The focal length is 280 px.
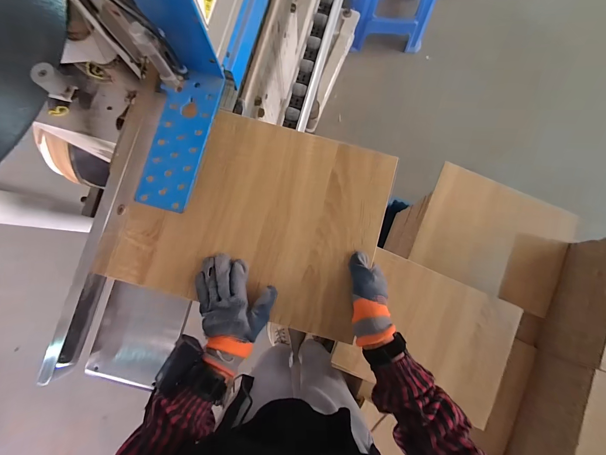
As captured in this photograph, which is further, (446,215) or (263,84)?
(446,215)

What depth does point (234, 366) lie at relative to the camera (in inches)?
16.59

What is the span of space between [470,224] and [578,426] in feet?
1.729

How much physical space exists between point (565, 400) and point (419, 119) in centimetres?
112.5

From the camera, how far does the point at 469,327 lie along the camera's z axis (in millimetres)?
754

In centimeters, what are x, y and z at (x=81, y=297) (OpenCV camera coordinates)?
(-34.1, 10.7, 43.5)

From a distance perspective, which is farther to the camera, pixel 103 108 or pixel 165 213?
pixel 103 108

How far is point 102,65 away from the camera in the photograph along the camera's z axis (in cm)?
66.7

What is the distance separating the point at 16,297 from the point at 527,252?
2018 mm

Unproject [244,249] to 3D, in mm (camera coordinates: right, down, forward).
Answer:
(-100, 37, 483)

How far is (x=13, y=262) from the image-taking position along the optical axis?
1286 millimetres

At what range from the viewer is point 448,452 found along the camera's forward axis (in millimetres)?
355

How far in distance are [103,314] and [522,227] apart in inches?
41.41

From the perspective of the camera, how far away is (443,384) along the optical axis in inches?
28.94

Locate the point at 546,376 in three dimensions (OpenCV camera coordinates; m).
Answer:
(0.636, 0.387, 0.737)

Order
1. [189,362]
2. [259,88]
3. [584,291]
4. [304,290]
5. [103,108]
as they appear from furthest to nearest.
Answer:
[103,108] > [584,291] > [259,88] > [304,290] > [189,362]

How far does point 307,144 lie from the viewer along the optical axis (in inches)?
19.54

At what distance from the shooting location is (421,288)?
2.511ft

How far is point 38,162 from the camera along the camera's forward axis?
107.2 cm

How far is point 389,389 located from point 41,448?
167.4 cm

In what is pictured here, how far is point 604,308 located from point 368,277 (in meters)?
0.655

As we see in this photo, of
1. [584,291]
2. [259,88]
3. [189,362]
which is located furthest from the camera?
[584,291]

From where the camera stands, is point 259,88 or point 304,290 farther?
point 259,88
